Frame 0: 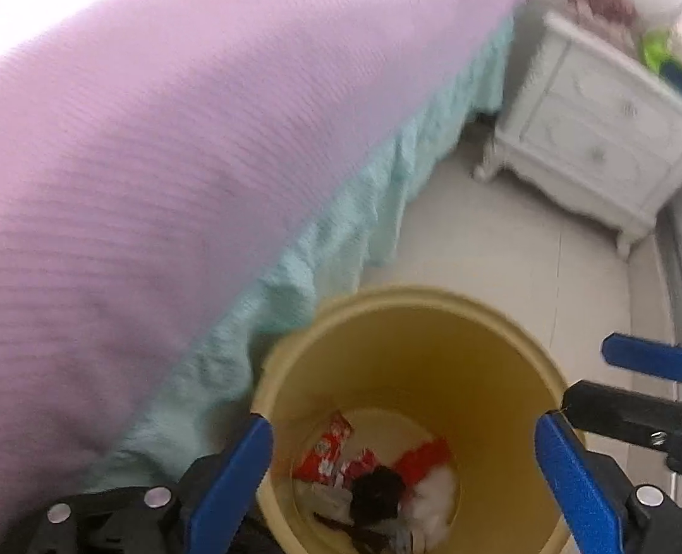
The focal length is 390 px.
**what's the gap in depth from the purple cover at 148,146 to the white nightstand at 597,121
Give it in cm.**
Close to 58 cm.

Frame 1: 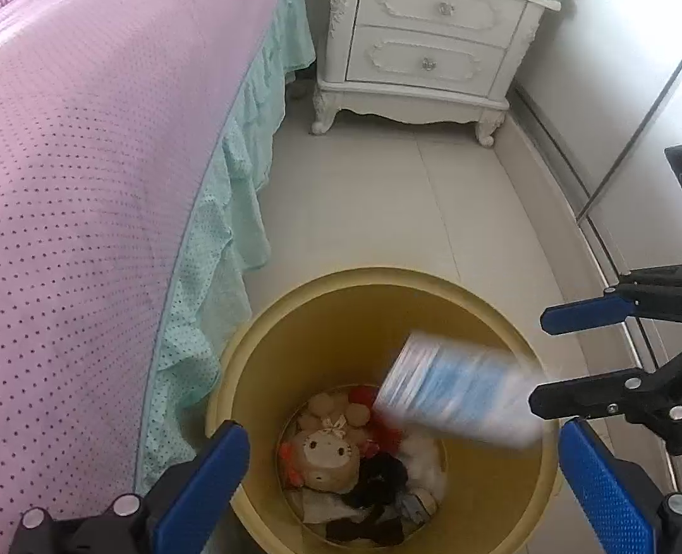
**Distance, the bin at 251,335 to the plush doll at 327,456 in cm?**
About 24 cm, straight-line.

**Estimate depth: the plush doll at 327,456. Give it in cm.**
Approximately 47 cm.

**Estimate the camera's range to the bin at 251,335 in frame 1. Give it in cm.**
Approximately 32 cm.

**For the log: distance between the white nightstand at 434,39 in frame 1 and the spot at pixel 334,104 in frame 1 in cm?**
approx 29 cm

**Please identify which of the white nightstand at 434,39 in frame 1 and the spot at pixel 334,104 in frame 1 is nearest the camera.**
That would be the white nightstand at 434,39 in frame 1.

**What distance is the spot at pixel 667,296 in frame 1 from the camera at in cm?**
About 16 cm from the camera.

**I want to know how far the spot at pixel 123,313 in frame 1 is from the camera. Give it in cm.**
The depth is 16 cm.

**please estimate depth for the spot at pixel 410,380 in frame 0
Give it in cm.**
The camera is 46 cm from the spot at pixel 410,380 in frame 0.

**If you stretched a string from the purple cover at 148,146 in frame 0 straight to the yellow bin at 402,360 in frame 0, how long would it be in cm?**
Somewhere around 37 cm.

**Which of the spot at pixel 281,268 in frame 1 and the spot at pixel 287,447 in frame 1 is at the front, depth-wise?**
Going with the spot at pixel 287,447 in frame 1.

